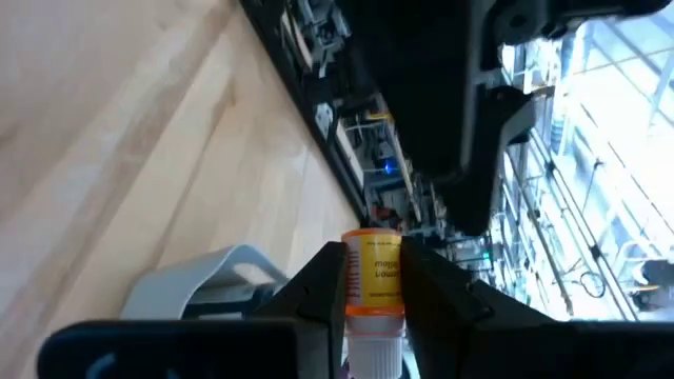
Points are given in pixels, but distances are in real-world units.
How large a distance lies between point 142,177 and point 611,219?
438.0cm

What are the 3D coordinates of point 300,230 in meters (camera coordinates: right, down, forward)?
(-0.057, 0.058, 0.506)

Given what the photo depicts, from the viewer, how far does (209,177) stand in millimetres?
329

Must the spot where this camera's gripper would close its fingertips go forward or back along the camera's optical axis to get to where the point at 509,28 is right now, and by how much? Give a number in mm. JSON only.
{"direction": "forward", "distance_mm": 36}

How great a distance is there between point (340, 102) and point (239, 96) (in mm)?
233

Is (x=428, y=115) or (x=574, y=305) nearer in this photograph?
(x=428, y=115)

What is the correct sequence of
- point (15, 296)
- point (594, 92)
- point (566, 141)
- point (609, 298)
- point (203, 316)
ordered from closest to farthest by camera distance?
point (15, 296) → point (203, 316) → point (609, 298) → point (594, 92) → point (566, 141)

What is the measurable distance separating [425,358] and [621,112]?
4.420 metres

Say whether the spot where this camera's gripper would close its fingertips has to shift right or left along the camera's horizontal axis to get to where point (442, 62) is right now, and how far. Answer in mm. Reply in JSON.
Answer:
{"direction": "right", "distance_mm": 18}

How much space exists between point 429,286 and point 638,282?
13.790ft

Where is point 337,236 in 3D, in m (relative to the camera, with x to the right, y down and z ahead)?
(-0.003, 0.087, 0.653)

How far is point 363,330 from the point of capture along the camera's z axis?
0.085 metres

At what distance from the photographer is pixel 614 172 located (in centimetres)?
345.3

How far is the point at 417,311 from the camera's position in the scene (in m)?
0.084

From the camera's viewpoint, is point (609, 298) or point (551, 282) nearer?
point (609, 298)

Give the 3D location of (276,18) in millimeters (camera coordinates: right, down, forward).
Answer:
(-89, -244, 478)

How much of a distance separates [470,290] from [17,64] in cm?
25.5

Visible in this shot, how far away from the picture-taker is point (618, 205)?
11.206 ft

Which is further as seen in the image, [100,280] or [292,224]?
[292,224]

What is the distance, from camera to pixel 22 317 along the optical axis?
0.559 feet

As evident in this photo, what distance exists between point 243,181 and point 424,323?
335 mm

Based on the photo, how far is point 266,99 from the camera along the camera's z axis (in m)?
0.476

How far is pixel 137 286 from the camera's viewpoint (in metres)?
0.228

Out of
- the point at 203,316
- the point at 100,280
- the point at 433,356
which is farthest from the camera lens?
the point at 203,316

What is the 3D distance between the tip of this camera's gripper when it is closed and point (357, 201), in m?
0.680

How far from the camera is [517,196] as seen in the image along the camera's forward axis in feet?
13.638

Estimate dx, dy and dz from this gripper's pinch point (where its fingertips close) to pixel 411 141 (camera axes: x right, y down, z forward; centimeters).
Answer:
(1.0, -3.2, -1.4)
